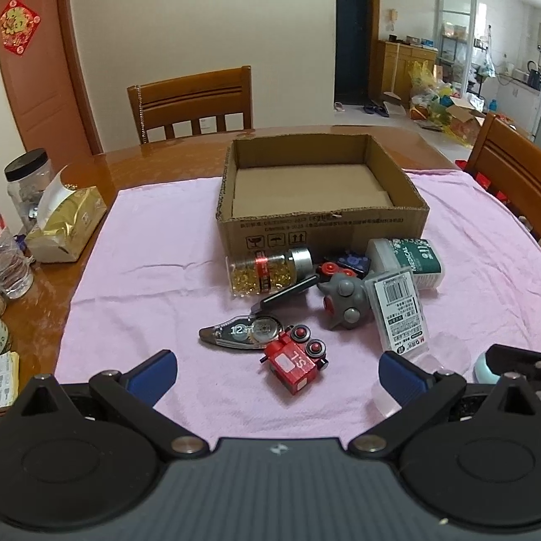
If a wiper moved rightward across the whole photo, which would it pass later, the gold tissue pack at (x=70, y=214) or the grey toy at (x=345, y=297)?
Options: the gold tissue pack | the grey toy
Answer: the grey toy
Compared with the gold tissue pack at (x=70, y=214), which side edge of the frame is the grey toy at (x=345, y=297) farther from, right or left?
Options: left | right
Answer: left
Which has less clearance from the photo's top edge, the gold tissue pack at (x=70, y=214) or the grey toy at (x=345, y=297)?
Options: the grey toy | the gold tissue pack
Answer: the gold tissue pack
If the gold tissue pack at (x=70, y=214) and the grey toy at (x=345, y=297) were moved into a crowded drawer, which would need the smaller clear patch, the gold tissue pack at (x=70, y=214) or the grey toy at (x=345, y=297)?
Options: the grey toy | the gold tissue pack
Answer: the grey toy
Suppose the length of the gold tissue pack at (x=70, y=214) minus the length of the grey toy at (x=345, y=297) came out below zero. Must something have gone wrong?
Options: yes | no
Answer: yes
